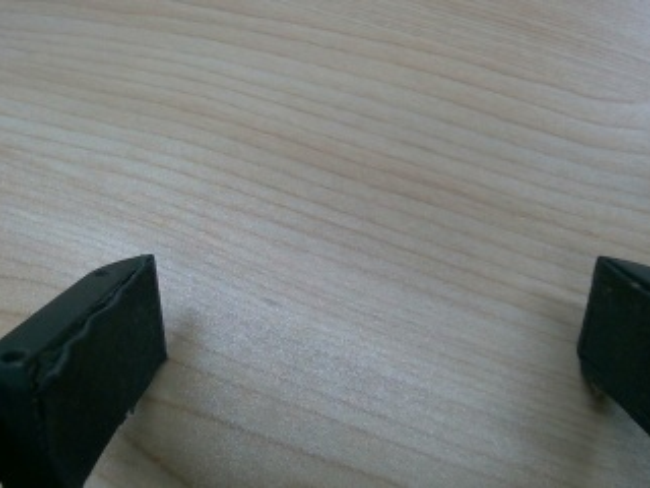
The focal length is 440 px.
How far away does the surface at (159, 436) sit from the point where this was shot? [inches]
I'd estimate 3.5 in.
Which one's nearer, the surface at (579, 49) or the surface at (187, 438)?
the surface at (187, 438)
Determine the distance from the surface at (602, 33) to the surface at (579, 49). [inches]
0.5 in
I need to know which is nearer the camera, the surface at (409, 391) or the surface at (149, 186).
The surface at (409, 391) sits closer.
